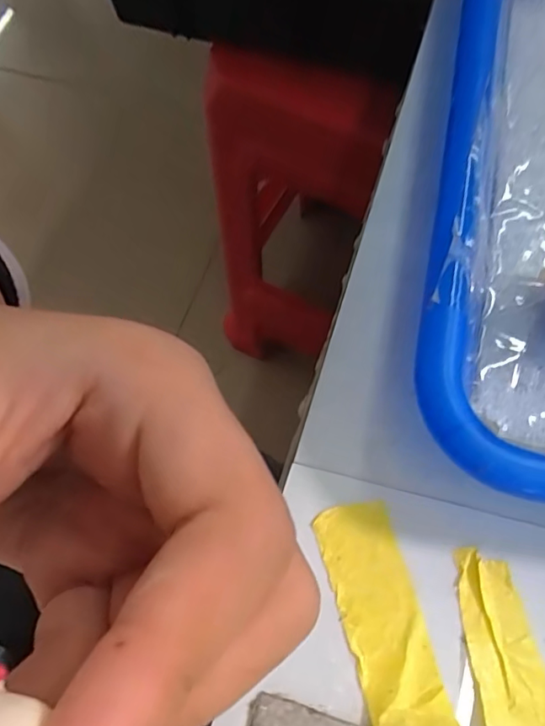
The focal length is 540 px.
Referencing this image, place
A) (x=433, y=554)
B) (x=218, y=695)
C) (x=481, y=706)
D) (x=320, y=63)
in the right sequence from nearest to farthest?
(x=218, y=695), (x=481, y=706), (x=433, y=554), (x=320, y=63)

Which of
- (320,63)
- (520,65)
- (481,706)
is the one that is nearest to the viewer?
(481,706)

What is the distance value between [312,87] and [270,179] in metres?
0.14

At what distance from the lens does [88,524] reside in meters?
0.11

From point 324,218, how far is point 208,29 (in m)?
0.21

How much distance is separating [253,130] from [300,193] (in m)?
0.08

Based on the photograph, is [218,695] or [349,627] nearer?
[218,695]

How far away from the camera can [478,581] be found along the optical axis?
4.98 inches

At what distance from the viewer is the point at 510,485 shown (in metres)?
0.11

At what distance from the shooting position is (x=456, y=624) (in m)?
0.12

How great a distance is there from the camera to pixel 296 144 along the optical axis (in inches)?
24.87

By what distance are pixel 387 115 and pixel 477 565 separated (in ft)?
1.56

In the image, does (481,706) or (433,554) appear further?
(433,554)

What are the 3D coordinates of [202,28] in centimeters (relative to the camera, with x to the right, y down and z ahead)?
(-6.1, -31.8, 60.4)

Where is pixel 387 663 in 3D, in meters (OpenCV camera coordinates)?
(0.028, 0.074, 0.120)

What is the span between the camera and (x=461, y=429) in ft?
0.39

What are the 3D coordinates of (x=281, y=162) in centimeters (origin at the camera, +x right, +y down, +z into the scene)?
(1.7, -22.1, 66.5)

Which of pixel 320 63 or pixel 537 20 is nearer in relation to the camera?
pixel 537 20

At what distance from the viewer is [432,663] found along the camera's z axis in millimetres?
120

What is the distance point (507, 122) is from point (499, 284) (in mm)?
62

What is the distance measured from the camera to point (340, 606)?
0.422 feet

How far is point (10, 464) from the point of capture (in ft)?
0.31
